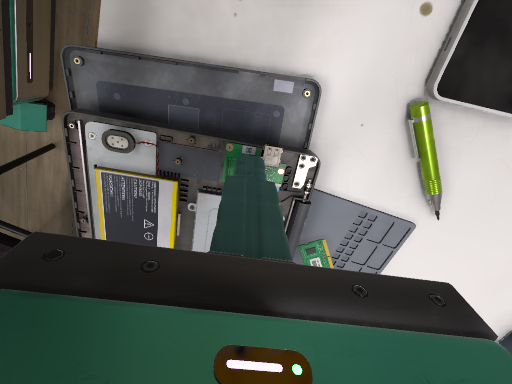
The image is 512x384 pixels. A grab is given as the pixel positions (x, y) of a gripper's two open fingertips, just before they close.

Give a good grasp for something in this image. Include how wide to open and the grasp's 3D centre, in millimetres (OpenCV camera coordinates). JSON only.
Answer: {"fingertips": [[406, 174], [445, 159]], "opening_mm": 35, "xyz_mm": [155, -23, 241]}

